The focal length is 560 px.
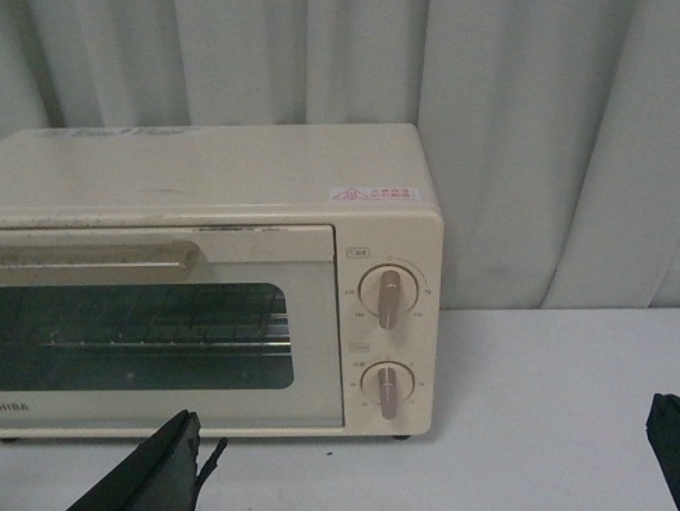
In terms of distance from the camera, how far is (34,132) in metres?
0.503

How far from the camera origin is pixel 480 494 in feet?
1.281

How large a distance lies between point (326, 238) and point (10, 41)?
1.149 ft

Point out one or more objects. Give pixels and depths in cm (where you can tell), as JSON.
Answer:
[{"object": "white table", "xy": [582, 367], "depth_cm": 51.7}, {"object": "oven", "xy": [175, 283]}]

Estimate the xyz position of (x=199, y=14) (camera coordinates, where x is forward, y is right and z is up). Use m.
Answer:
(0.453, -0.111, 0.190)

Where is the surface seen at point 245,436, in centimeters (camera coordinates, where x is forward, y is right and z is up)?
(41.5, -7.1, -13.6)

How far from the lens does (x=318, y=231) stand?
0.327m

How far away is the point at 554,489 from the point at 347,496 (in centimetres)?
15.2

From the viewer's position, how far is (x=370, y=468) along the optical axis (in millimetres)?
416

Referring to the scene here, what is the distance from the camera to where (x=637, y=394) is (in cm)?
48.2

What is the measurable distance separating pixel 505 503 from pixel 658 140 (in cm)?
32.5

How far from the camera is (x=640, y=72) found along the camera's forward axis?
0.441 metres

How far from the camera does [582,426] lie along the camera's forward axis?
44.8 centimetres

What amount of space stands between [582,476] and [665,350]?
0.206 metres

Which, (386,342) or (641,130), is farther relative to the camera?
(641,130)

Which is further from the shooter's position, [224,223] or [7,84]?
[7,84]

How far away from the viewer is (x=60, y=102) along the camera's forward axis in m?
0.526
